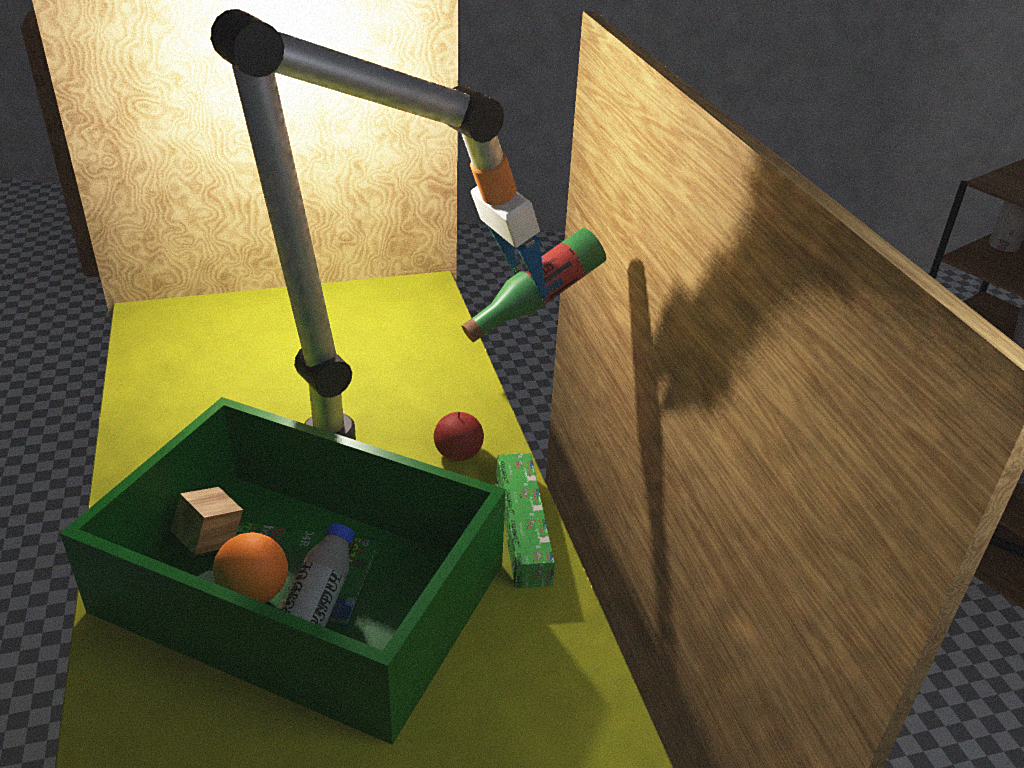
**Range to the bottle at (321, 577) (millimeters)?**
987

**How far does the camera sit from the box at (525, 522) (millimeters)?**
1110

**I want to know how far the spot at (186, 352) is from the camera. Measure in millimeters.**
1436

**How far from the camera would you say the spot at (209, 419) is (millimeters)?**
1119

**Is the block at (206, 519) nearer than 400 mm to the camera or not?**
no

